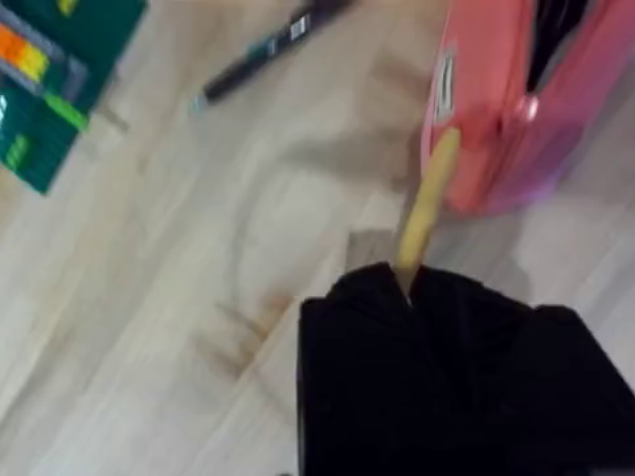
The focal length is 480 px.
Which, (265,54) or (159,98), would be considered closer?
(265,54)

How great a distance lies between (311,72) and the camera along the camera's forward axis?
0.321 m

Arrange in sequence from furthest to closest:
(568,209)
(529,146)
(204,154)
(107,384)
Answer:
(107,384) → (204,154) → (568,209) → (529,146)

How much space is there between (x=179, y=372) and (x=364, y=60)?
0.255 meters

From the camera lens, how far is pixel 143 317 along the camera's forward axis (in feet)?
1.160

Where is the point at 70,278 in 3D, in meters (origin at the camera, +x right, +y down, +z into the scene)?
(-0.190, 0.031, 0.361)

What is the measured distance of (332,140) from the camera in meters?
0.323

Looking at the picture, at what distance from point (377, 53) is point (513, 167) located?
0.410 feet

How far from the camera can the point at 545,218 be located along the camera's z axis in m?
0.307

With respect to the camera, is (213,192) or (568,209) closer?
(568,209)

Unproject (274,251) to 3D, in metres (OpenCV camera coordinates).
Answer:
(-0.030, 0.010, 0.335)

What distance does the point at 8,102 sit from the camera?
353 millimetres

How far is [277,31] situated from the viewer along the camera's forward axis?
32.3cm

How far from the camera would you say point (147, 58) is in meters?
0.339

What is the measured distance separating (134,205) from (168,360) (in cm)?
11.8

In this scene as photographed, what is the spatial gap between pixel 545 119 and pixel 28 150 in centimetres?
34.9

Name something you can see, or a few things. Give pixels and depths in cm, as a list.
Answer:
- tan-yellow pen (427,205): 18.8 cm

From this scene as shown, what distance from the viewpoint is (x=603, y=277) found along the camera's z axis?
304 mm
